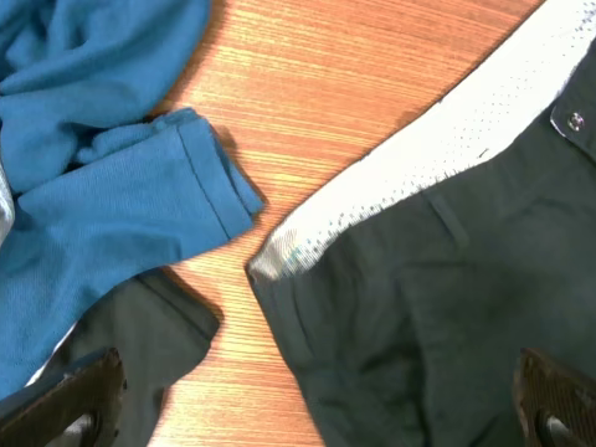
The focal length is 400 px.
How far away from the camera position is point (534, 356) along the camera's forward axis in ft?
0.278

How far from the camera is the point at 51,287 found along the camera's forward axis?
23.8cm

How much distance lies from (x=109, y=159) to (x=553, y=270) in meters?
0.316

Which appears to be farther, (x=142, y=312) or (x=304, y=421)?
(x=304, y=421)

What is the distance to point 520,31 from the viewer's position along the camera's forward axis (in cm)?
29.5

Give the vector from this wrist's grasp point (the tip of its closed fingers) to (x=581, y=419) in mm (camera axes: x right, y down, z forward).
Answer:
(46, 1, -26)

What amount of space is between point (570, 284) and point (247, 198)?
0.253 m

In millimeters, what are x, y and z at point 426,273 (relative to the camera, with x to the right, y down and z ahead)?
(92, 36, 284)

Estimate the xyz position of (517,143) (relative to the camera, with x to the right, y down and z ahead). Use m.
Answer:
(0.167, -0.061, 0.295)

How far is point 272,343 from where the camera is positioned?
11.14 inches

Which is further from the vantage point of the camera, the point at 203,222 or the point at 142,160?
the point at 203,222

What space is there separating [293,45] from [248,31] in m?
0.031

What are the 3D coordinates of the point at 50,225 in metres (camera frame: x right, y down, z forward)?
(-0.145, 0.001, 0.244)

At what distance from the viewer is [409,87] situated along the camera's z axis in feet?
0.952

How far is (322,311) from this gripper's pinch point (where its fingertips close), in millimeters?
182

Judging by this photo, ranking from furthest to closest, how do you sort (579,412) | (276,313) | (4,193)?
(276,313) > (4,193) > (579,412)

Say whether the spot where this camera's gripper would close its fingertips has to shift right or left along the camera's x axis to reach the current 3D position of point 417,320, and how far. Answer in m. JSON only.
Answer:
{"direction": "right", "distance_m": 0.080}

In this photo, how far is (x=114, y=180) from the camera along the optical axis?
23.7cm

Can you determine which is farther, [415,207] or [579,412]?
[415,207]

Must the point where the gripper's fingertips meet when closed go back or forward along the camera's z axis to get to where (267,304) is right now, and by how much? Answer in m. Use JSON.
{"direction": "forward", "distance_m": 0.178}

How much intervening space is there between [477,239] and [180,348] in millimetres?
220

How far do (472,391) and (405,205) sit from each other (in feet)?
0.470

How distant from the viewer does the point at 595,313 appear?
298 millimetres

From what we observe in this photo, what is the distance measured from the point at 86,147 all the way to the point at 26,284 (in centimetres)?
8.5

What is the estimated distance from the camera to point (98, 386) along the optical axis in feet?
0.286

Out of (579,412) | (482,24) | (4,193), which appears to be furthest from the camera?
(482,24)

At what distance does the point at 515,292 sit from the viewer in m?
0.293
